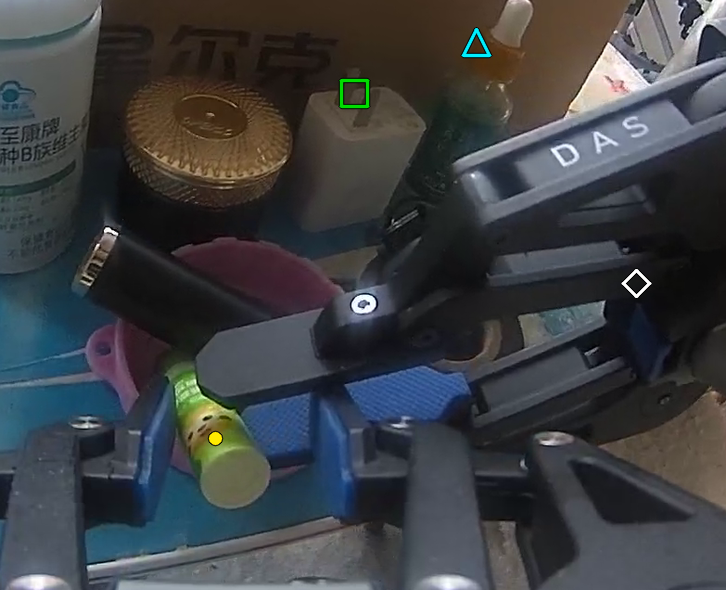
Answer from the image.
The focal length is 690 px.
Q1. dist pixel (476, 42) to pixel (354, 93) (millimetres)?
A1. 55 mm

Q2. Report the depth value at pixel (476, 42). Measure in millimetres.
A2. 262 mm

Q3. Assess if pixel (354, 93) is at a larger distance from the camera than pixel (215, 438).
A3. Yes

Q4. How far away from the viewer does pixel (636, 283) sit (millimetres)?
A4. 147 mm

